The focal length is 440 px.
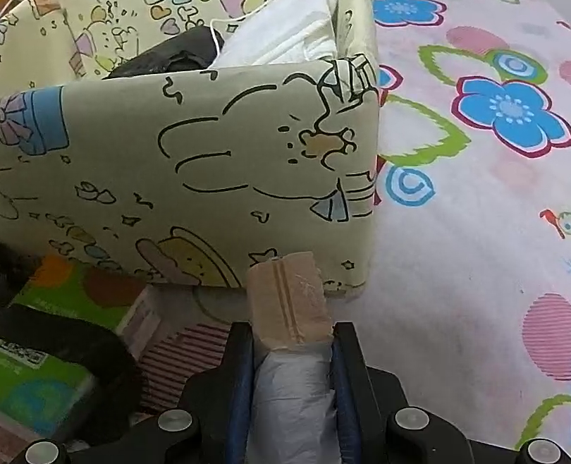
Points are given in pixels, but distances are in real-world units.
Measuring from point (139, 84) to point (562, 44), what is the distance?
35.8cm

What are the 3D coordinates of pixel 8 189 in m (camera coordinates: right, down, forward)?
(-0.098, -0.015, 0.130)

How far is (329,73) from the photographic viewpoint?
0.093 metres

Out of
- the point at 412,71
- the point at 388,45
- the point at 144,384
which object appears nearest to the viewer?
the point at 144,384

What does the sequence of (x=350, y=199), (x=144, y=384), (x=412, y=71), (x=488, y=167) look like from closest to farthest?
(x=350, y=199) → (x=144, y=384) → (x=488, y=167) → (x=412, y=71)

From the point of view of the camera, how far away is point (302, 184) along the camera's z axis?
0.388ft

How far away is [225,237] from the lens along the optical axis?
5.54 inches

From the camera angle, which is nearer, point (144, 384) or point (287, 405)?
point (287, 405)

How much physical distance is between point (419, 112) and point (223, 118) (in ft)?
0.548

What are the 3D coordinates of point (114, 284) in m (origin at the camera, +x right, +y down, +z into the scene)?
(-0.065, 0.020, 0.155)

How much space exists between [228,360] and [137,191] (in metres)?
0.059

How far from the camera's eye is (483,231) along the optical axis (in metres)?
0.178

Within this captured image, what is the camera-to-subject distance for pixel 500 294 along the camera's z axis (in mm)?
158

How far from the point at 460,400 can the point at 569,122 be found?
0.195m

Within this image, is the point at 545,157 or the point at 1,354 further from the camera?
the point at 545,157

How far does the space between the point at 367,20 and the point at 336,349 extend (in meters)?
0.089

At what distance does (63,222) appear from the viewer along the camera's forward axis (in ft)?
0.474

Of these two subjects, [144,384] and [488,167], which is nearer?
[144,384]

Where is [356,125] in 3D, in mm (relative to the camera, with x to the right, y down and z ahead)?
(17, -26, 102)

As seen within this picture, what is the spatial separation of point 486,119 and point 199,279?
0.605 feet

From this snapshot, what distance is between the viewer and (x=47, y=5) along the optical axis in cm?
20.8

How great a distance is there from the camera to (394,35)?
305 millimetres

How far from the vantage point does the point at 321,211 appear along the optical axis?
12.7 centimetres
